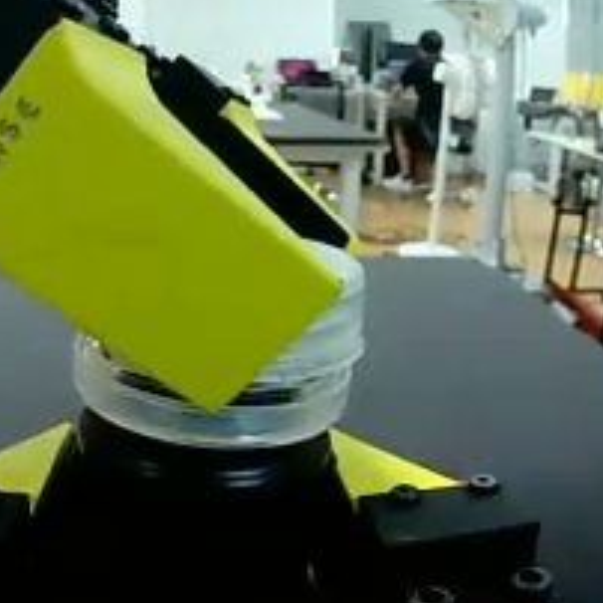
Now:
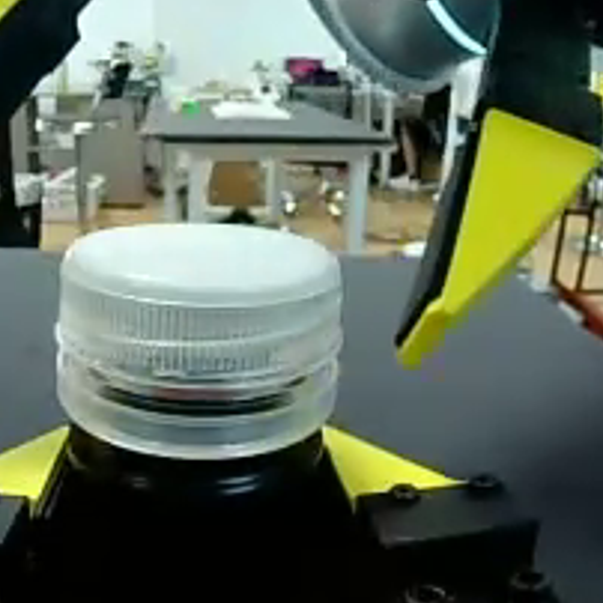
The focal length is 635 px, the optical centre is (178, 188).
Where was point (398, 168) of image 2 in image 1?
[391, 168]
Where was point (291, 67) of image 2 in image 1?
[283, 68]
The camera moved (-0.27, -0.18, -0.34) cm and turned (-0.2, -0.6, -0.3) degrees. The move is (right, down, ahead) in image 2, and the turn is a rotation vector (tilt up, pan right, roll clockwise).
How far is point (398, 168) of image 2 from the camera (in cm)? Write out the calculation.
Same point in image 1: (391, 168)
Lens distortion: too large to triangulate
Depth ≈ 422.3 cm
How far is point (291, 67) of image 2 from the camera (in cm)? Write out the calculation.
Same point in image 1: (283, 68)
Lens distortion: small
With the camera's turn undone = (283, 68) rotated by (0.2, 0.6, 0.3) degrees = (291, 66)
Shift in y = 66 − 67 = -1 px, too small to triangulate
Depth ≈ 375.4 cm
